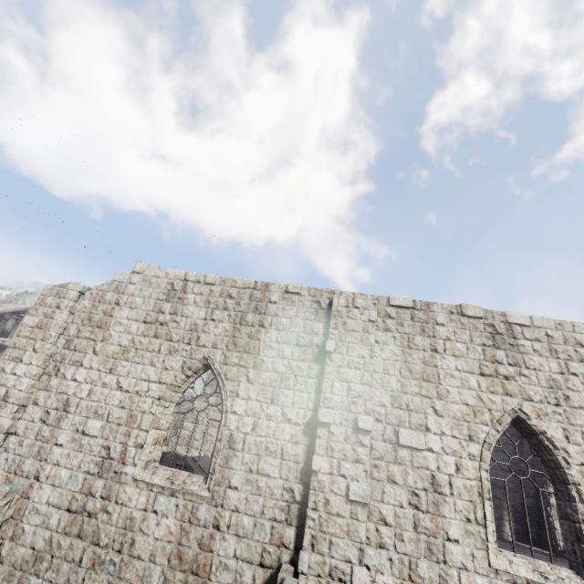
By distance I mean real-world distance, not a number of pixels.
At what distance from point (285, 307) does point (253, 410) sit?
10.2ft

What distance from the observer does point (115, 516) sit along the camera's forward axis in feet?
23.3

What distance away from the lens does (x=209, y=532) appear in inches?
267

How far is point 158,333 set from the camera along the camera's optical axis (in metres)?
9.15

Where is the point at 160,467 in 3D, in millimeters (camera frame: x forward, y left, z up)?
(7766, 3507, -4672)

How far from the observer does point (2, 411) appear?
8.16 m

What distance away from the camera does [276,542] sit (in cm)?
655

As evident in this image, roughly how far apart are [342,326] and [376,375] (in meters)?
1.61

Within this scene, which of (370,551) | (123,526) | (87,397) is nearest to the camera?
(370,551)

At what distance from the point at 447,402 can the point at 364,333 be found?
8.80 feet

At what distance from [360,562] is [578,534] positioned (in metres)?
4.72

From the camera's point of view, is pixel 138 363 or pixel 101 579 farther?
pixel 138 363

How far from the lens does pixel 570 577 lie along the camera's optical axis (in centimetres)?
594

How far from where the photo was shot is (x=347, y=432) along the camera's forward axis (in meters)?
7.14

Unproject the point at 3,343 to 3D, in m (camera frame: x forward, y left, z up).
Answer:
(20.66, 20.43, -3.65)

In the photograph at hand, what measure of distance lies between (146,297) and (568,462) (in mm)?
12229

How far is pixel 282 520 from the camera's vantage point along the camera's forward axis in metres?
6.72

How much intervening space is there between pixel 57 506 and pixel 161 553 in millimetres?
3042

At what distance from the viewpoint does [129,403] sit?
8297 mm

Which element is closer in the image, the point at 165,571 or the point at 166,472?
the point at 165,571

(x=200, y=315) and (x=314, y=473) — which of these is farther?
(x=200, y=315)

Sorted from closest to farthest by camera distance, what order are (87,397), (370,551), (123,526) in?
(370,551) → (123,526) → (87,397)

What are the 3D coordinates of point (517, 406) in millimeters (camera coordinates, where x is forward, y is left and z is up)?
(7320, -5662, -2871)
